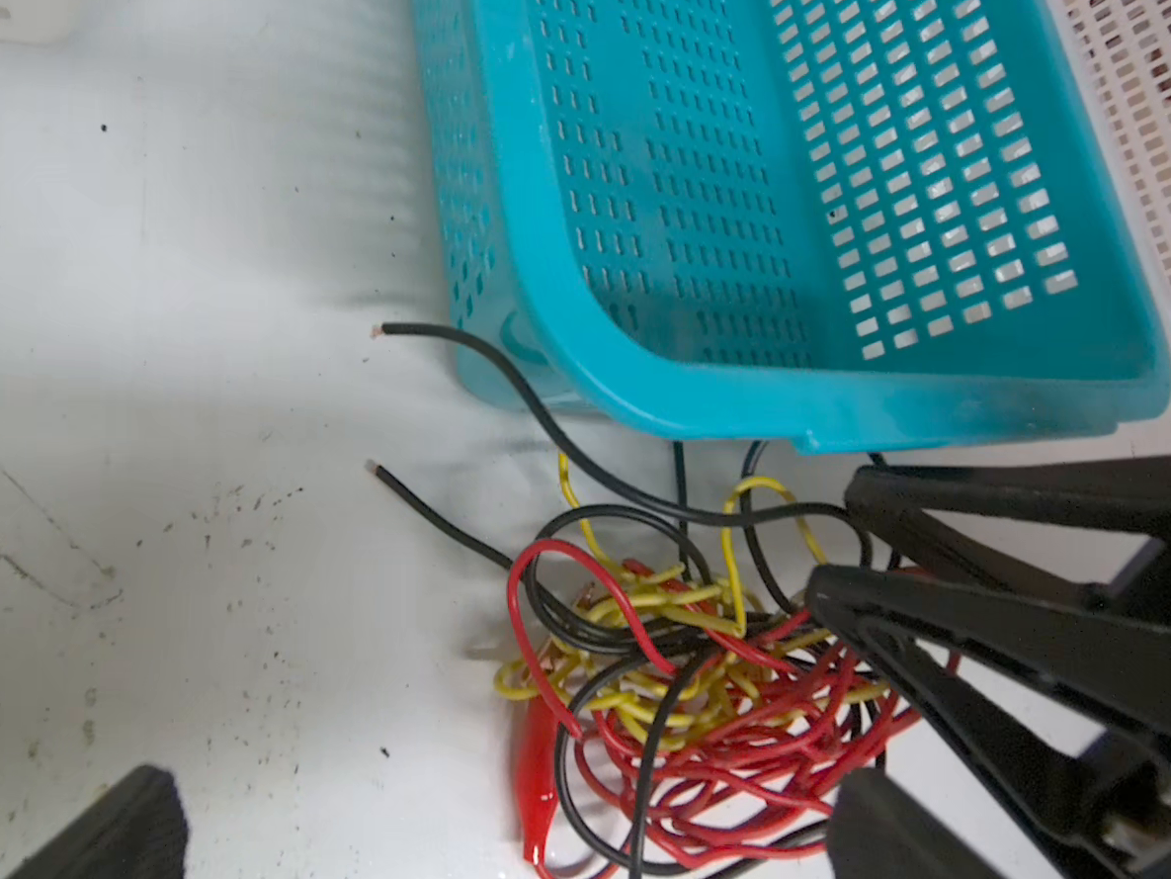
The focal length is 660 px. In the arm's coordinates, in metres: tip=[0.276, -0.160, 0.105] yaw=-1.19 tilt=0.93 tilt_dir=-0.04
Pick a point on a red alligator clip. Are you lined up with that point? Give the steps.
Red alligator clip: at (532, 782)
Where the gripper would land if lowered straight down: (330, 758)
Error right in the picture ≈ 0.059 m
Error up in the picture ≈ -0.009 m
Picture right, in the arm's axes = (cos(yaw), sin(yaw)) = (cos(-1.19), sin(-1.19)) = (0.372, -0.928)
Picture up, in the arm's axes = (-sin(yaw), cos(yaw)) = (0.928, 0.372)
Move = error right × picture right + error up × picture up = 0.059 × (0.372, -0.928) + (-0.009) × (0.928, 0.372) = (0.014, -0.058) m
New position = tip + move = (0.276, -0.160) + (0.014, -0.058) = (0.290, -0.218) m
Length of the move = √(0.014² + (-0.058)²) = 0.060 m
Lined up (within 0.02 m)? 0.060 ≥ 0.02, so no
